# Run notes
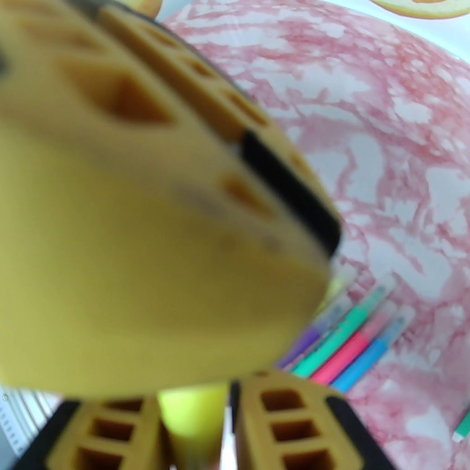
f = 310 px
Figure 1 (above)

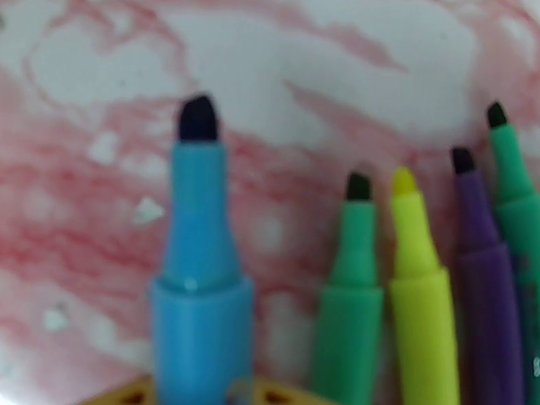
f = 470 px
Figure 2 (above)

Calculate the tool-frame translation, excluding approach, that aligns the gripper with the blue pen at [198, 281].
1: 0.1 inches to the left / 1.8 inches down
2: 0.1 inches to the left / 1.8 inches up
2
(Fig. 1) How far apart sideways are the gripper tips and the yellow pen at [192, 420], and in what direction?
0.2 inches to the left.
